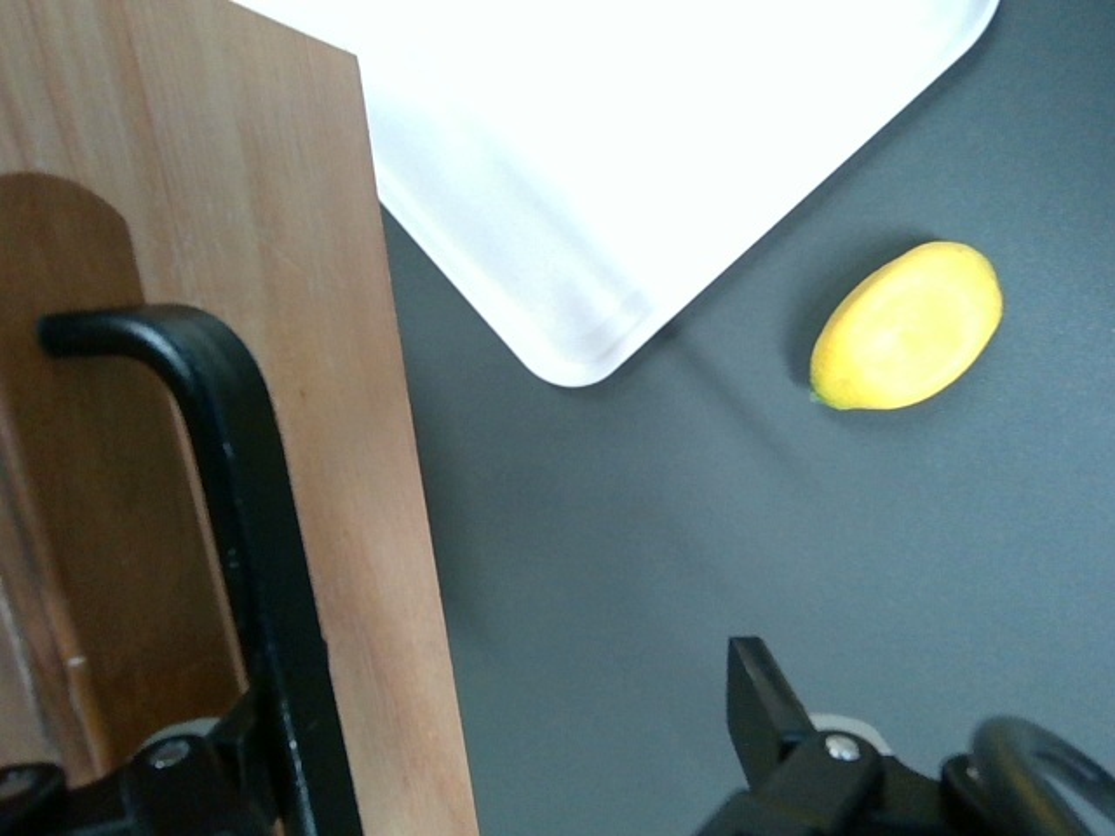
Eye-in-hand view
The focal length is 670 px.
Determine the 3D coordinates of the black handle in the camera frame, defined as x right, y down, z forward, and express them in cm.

-5.0, 2.3, 11.1

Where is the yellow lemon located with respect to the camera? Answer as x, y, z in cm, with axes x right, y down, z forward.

14.1, -3.7, 27.4

